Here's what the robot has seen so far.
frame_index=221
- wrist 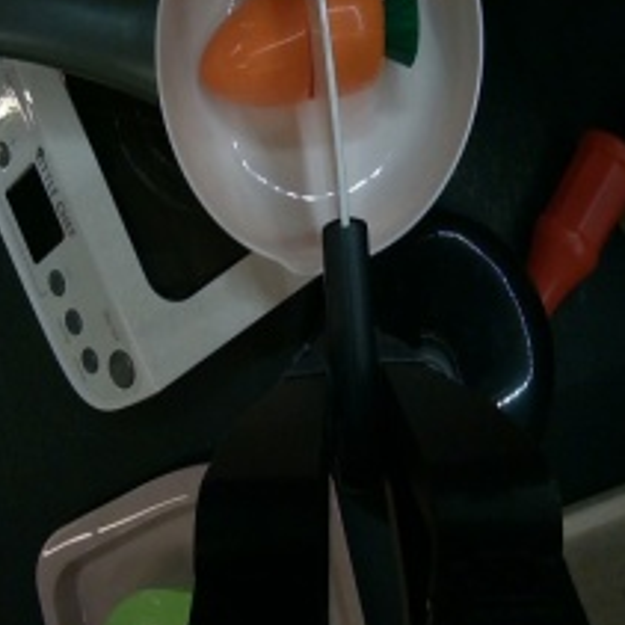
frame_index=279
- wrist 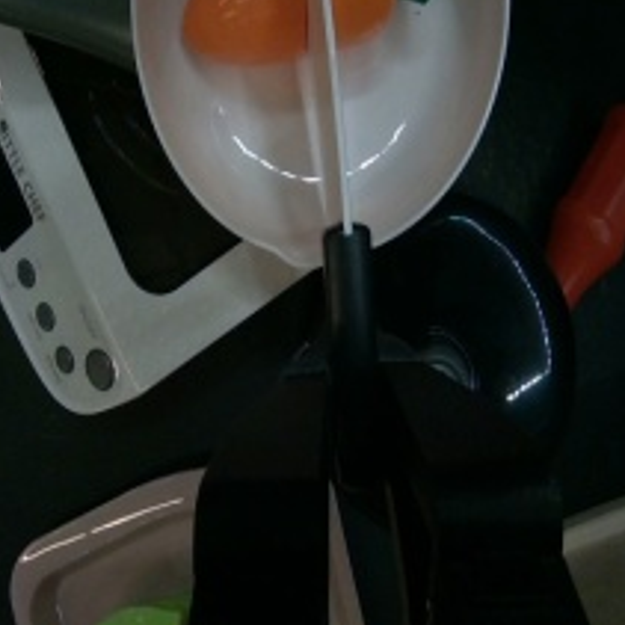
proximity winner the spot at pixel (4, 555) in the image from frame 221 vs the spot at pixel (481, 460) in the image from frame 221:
spot at pixel (481, 460) in the image from frame 221
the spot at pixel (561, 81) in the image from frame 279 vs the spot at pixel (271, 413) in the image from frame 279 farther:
spot at pixel (561, 81) in the image from frame 279
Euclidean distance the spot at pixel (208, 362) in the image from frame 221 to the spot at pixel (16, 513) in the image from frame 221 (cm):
10.7
